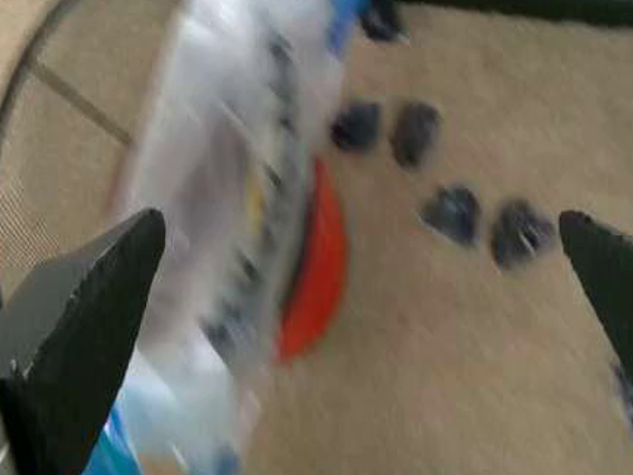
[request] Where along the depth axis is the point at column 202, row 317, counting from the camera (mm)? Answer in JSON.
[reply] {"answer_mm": 253}
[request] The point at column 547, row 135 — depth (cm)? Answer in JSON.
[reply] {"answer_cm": 48.8}
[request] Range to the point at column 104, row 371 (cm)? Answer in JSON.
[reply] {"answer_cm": 9.4}
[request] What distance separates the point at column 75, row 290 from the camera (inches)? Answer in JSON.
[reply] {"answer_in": 3.4}
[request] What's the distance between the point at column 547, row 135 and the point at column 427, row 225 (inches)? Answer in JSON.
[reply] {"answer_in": 5.5}
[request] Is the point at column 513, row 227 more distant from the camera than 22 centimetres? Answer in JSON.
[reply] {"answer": true}
